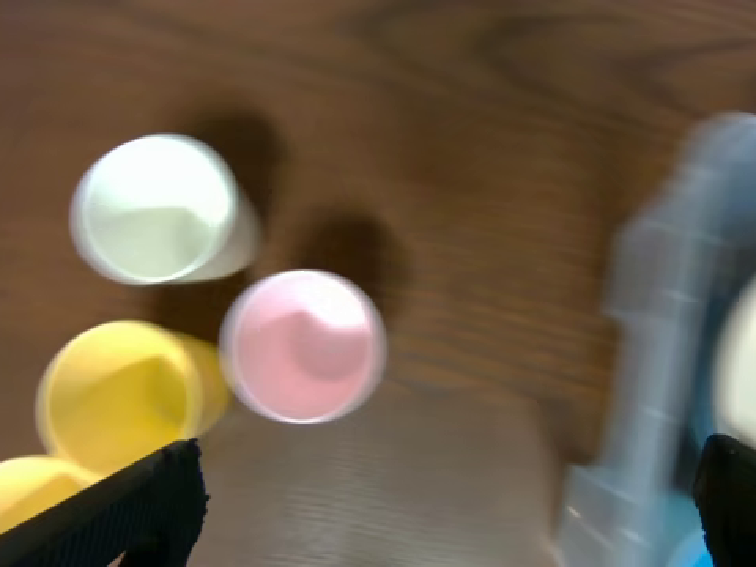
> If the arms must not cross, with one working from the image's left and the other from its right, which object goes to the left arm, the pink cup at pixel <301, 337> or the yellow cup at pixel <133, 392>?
the yellow cup
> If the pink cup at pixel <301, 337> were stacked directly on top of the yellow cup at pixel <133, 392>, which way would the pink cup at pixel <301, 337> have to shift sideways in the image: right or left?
left
